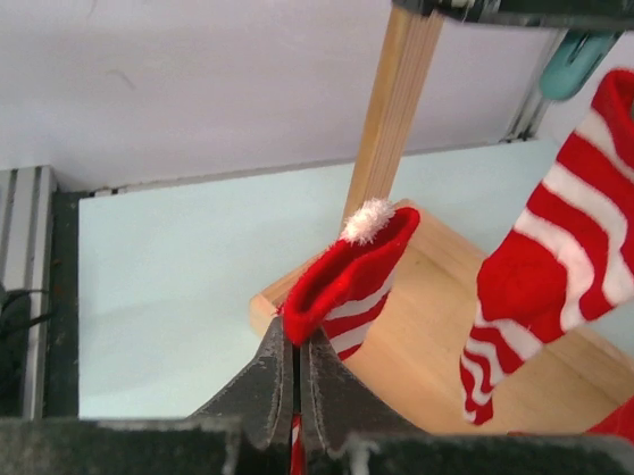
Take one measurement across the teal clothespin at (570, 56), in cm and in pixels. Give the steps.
True size ~ 1.6 cm
Opposite edges: (558, 47), (593, 72)
Apparent size = sqrt((593 - 558)**2 + (72 - 47)**2) = 43 px
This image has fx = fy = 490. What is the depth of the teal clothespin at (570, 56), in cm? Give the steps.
Distance from the camera = focal length * true size / apparent size = 490 * 1.6 / 43 = 18.2 cm
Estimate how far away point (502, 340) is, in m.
0.267
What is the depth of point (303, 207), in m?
0.637
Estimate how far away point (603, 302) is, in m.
0.212
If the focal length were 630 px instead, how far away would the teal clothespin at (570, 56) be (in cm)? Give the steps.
Distance from the camera = focal length * true size / apparent size = 630 * 1.6 / 43 = 23.4 cm
